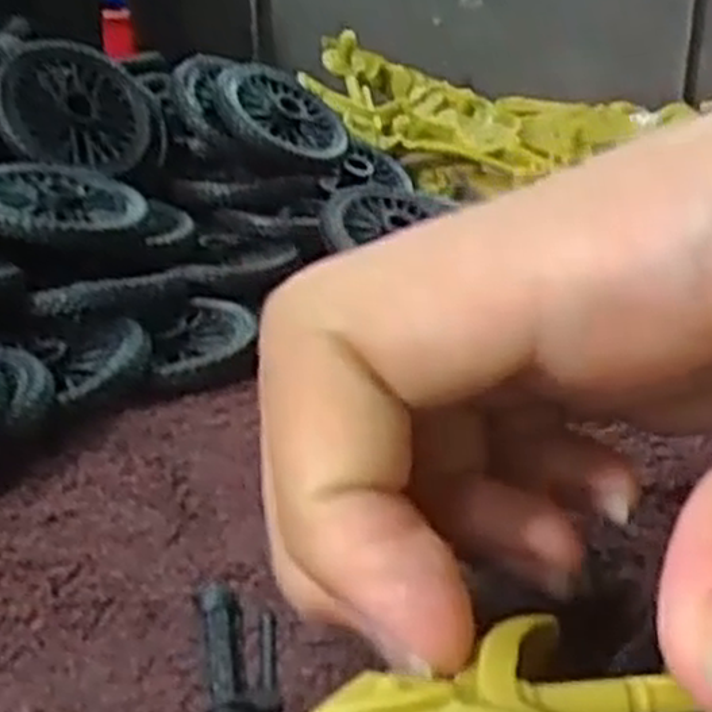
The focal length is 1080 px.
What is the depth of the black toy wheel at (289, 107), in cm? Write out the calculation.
Edge pixels: (221, 71), (335, 163)
Real size ≈ 4.0 cm
Size in the image = sqrt((335 - 221)^2 + (163 - 71)^2) = 146 px
Distance from the camera = focal length * real size / size in the image = 1080 * 4.0 / 146 = 29.6 cm
